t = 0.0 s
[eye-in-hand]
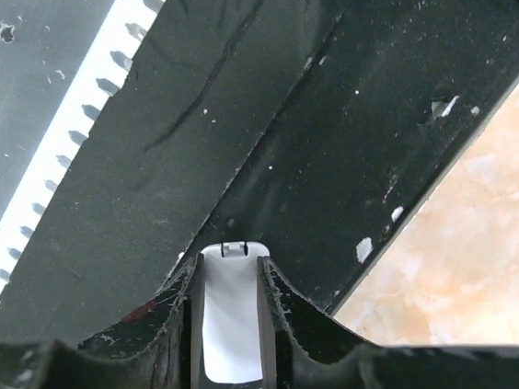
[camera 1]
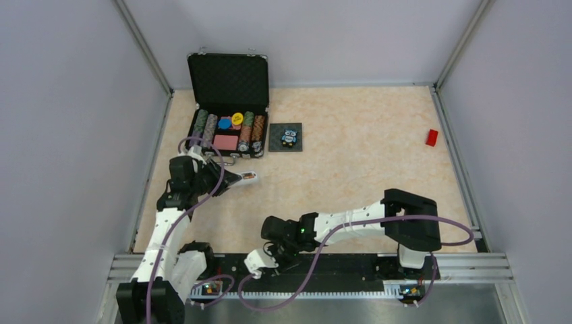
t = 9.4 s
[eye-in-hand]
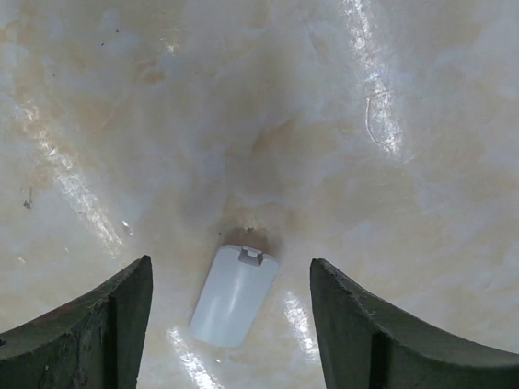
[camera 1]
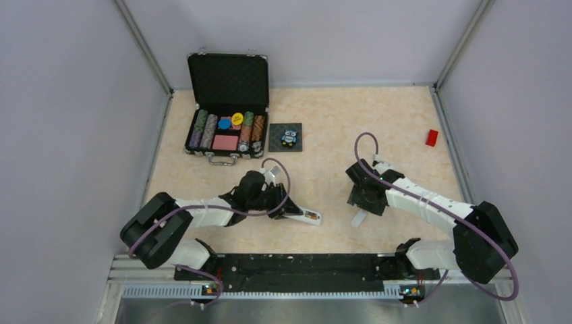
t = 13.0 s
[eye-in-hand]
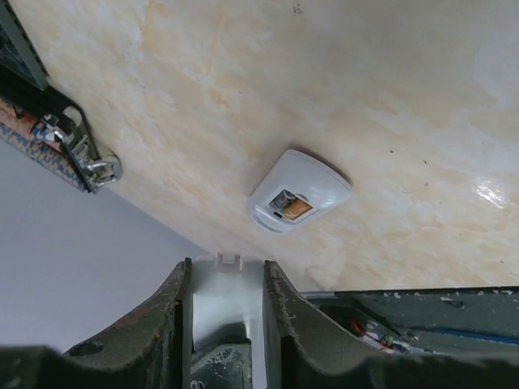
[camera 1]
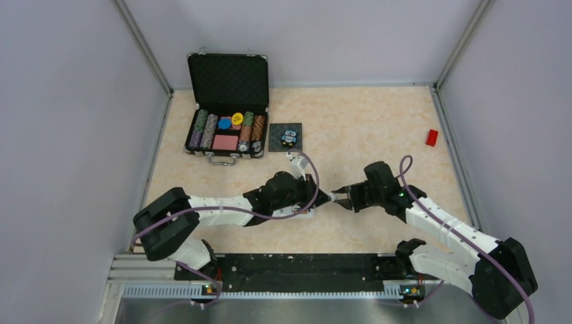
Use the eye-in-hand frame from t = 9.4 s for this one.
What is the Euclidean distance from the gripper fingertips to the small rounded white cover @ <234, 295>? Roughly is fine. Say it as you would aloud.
thirty-five millimetres
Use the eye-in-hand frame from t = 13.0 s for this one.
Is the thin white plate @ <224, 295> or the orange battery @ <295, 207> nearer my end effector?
the thin white plate
